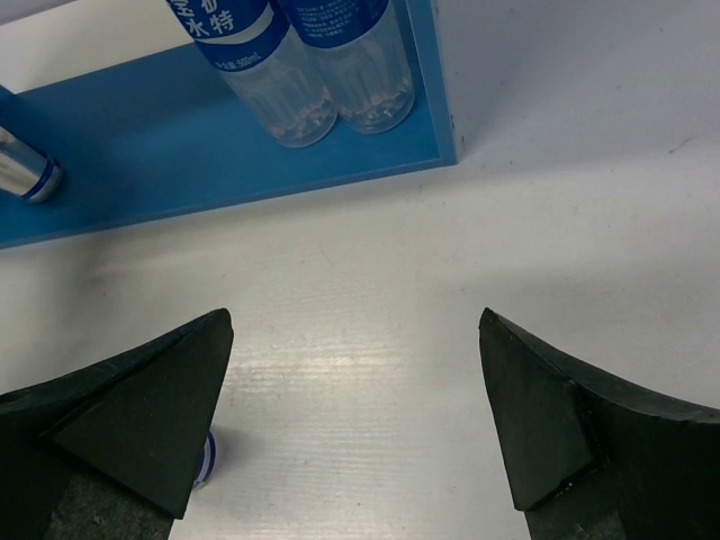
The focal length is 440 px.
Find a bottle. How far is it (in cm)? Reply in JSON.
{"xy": [351, 36], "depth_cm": 27.2}
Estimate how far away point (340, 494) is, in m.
0.291
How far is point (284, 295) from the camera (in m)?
0.350
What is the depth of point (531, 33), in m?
0.367
